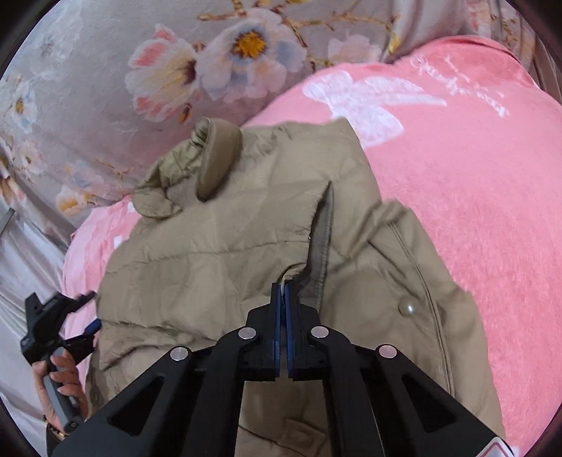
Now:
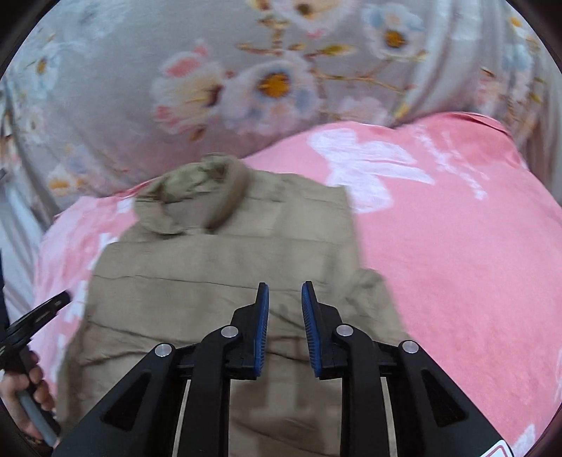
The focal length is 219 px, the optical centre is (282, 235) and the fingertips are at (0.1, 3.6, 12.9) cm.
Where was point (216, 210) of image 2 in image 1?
[200, 175]
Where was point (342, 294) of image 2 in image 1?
[361, 237]
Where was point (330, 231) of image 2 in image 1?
[334, 165]
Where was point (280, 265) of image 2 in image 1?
[279, 215]
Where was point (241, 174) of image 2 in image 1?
[224, 132]
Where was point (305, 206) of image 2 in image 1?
[301, 148]
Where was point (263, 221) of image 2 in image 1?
[258, 175]
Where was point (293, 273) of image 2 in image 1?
[295, 221]
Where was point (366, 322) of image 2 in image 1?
[401, 269]
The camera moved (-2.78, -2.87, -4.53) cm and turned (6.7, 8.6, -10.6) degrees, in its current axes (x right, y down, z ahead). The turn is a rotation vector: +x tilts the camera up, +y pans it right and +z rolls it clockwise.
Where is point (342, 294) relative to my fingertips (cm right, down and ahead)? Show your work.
In image 1: (361, 237)
Lens distortion: too large to triangulate
Depth ≈ 19.2 cm
Right of the camera ≈ 5.6 cm
Down from the camera ≈ 5.4 cm
Offset = (right, down, depth) - fingertips = (5.6, 5.4, 19.2) - (0.1, 3.6, 12.9) = (5.5, 1.8, 6.3) cm
Between the fingers? no
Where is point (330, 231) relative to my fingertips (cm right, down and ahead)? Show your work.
In image 1: (334, 165)
Lens distortion: too large to triangulate
Depth ≈ 23.9 cm
Right of the camera ≈ 5.4 cm
Down from the camera ≈ -0.5 cm
Offset = (right, down, depth) - fingertips = (5.4, -0.5, 23.9) - (0.1, 3.6, 12.9) = (5.3, -4.1, 11.0) cm
Between the fingers? no
